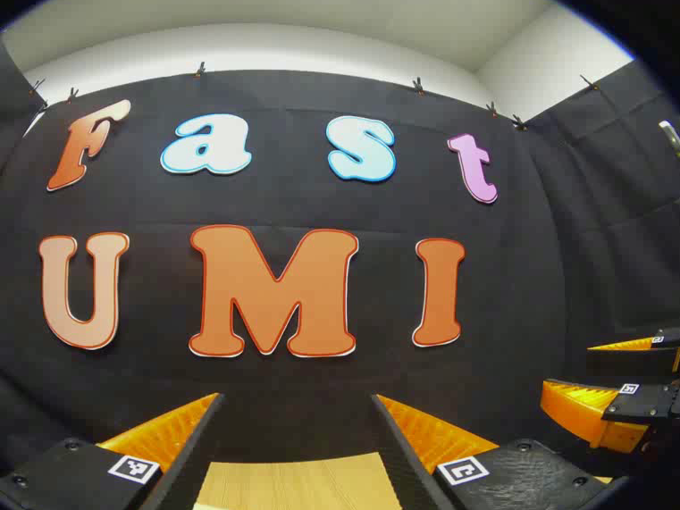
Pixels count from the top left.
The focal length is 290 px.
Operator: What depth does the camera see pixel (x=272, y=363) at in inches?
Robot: 22.2 inches.
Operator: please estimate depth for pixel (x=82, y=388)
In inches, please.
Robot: 16.6 inches.
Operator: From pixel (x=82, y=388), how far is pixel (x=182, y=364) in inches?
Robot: 13.2 inches.
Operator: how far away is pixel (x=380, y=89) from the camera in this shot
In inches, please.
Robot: 30.0 inches.
